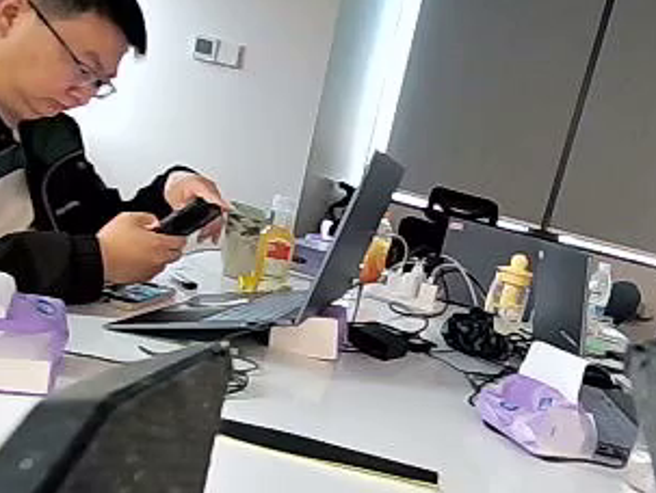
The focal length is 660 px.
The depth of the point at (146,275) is 92 centimeters.
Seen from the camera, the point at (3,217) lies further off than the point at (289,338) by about 18 centimeters.
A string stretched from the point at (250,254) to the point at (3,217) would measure 39 centimeters.
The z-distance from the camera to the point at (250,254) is 128 centimeters.
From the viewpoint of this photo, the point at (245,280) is 114 centimeters away.
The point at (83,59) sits 103 centimeters from the camera.
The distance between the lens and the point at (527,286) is 125 centimeters.
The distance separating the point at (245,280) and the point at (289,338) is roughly 27 centimeters.
